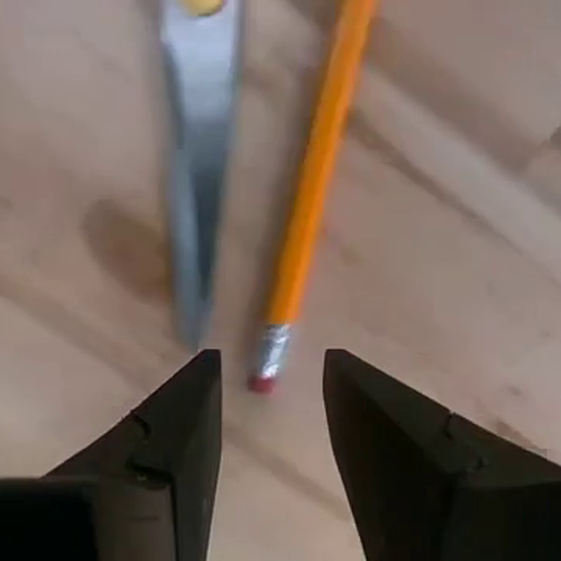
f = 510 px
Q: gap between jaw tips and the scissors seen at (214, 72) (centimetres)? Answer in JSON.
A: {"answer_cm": 6.4}
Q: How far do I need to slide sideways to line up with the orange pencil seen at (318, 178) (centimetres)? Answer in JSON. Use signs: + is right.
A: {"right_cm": 0.8}
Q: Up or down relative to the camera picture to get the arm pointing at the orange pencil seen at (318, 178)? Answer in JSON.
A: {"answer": "up"}
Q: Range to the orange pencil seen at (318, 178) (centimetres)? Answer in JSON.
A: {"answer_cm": 10.8}
